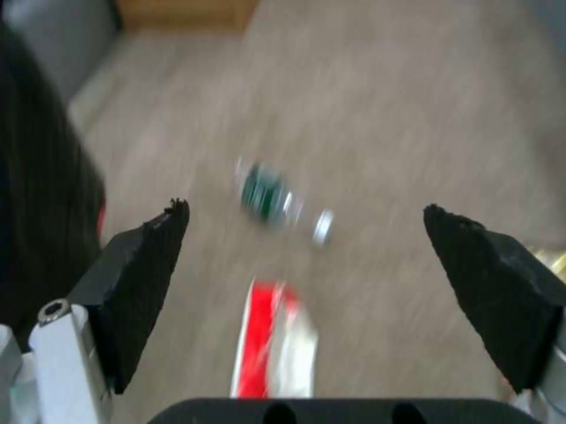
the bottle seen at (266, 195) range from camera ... 0.45 meters
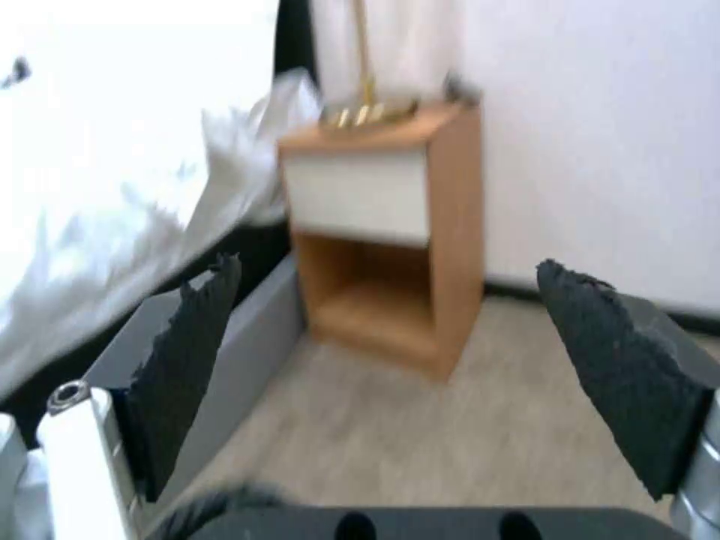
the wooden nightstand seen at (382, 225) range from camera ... 0.76 meters
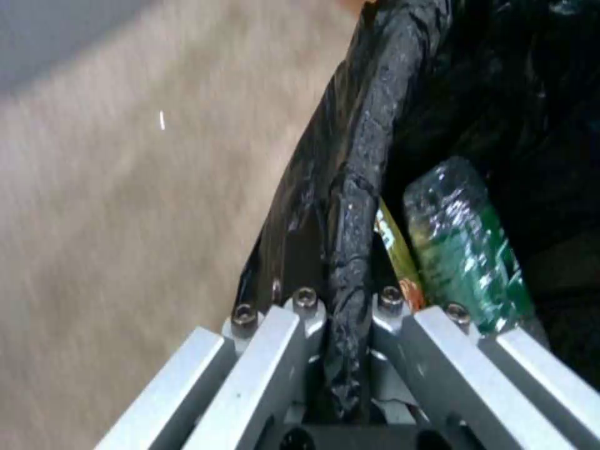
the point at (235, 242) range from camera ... 0.41 meters
